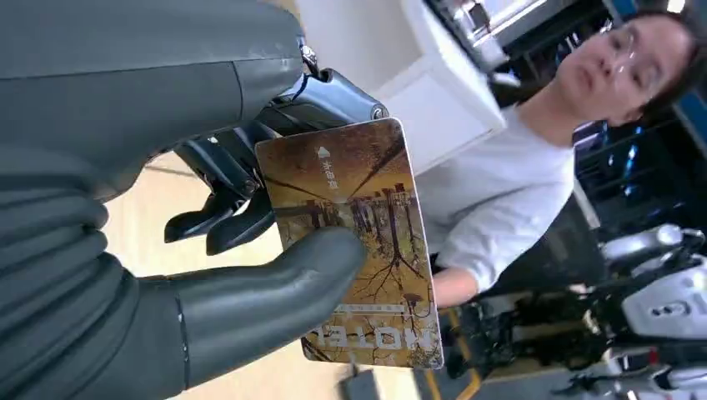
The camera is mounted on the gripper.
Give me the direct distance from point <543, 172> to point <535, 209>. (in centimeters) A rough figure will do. 7 centimetres
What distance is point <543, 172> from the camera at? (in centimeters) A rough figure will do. 64 centimetres
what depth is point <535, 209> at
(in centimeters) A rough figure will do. 63 centimetres
